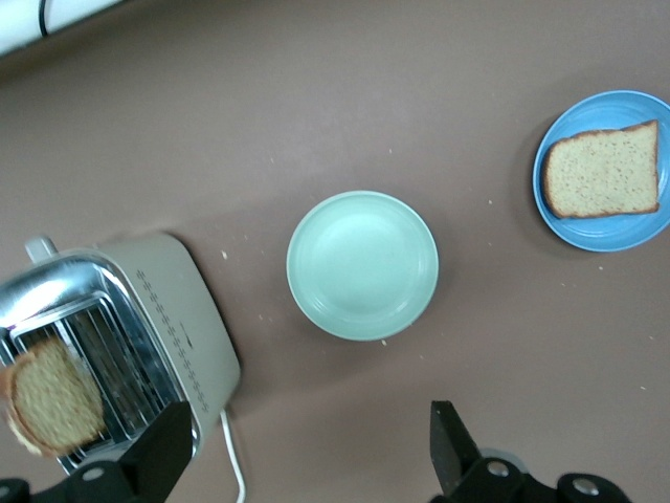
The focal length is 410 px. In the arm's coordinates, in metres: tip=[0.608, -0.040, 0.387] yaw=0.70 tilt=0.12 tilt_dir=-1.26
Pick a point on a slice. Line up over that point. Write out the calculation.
Slice: at (46, 398)
Going straight down, the gripper lands at: (343, 244)
Offset right in the picture ≈ -0.277 m
Offset up in the picture ≈ -0.109 m
Picture right, in the arm's axes = (cos(yaw), sin(yaw)) = (cos(0.70), sin(0.70)) = (0.765, 0.644)
Picture up, in the arm's axes = (-sin(yaw), cos(yaw)) = (-0.644, 0.765)
Move = offset right × picture right + offset up × picture up = -0.277 × (0.765, 0.644) + (-0.109) × (-0.644, 0.765) = (-0.142, -0.262) m
Target = tip + move = (0.608, -0.040) + (-0.142, -0.262) = (0.466, -0.302) m
Distance to move = √((-0.142)² + (-0.262)²) = 0.298 m
Lined up to begin with (within 0.02 m)? 0.298 ≥ 0.02, so no
